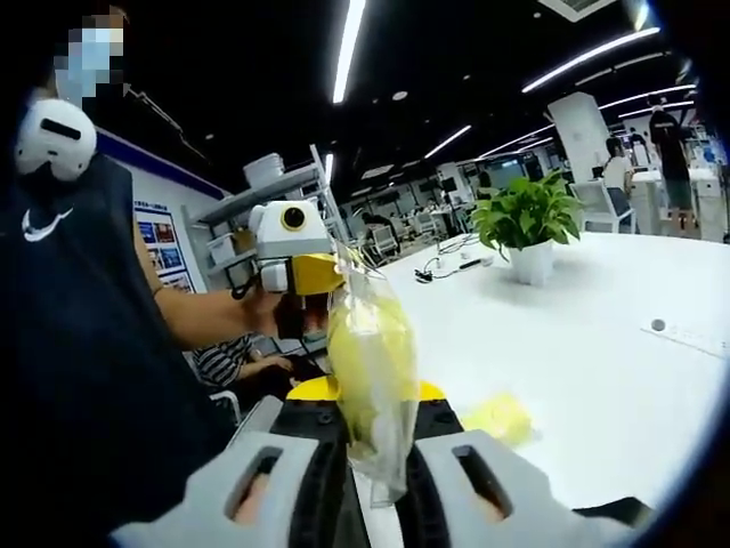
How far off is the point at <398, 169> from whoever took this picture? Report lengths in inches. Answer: Approximately 217.7 in.
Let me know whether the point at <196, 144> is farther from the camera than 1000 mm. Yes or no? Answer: yes
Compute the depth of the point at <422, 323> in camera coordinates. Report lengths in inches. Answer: 27.3 in, roughly.
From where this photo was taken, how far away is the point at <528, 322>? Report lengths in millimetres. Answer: Maybe 462 mm.
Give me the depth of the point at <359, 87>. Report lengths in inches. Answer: Around 93.9 in.
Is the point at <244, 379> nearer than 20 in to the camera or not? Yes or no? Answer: no
